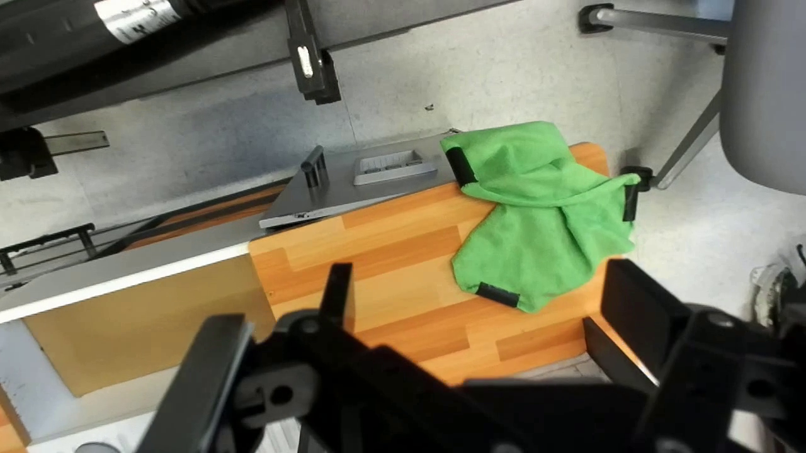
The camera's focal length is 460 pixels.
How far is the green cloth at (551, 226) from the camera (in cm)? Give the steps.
Actual size ≈ 19.3 cm
Edges: (542, 122), (558, 296)
Apparent size = √((558 - 542)² + (296 - 122)²) = 175 px
Depth = focal length × actual size / apparent size = 460 × 19.3 / 175 = 50.7 cm
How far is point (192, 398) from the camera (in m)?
0.089
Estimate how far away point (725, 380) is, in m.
0.087
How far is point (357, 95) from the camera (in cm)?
103.5
